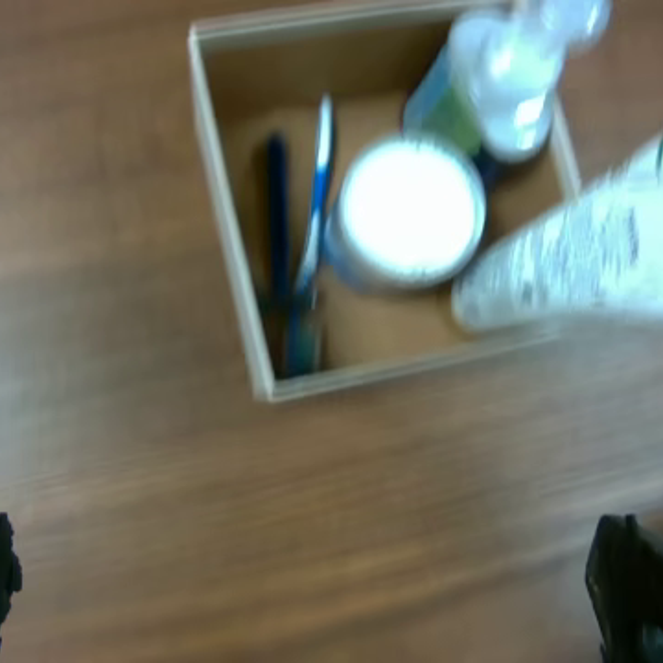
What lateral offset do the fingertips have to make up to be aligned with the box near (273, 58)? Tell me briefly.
For the box: 0.7 inches left.

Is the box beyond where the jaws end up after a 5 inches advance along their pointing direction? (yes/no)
yes

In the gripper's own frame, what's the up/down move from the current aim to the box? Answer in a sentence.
Nudge it 2.5 inches up.

